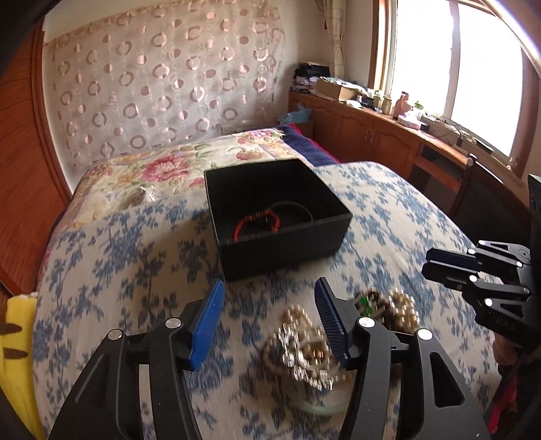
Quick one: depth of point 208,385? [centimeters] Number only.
12.4
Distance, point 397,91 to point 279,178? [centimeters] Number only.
198.5
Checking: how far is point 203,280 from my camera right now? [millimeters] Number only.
195
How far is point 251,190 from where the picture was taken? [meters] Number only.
0.269
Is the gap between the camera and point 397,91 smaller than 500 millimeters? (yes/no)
No.
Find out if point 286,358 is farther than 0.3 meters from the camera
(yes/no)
No.
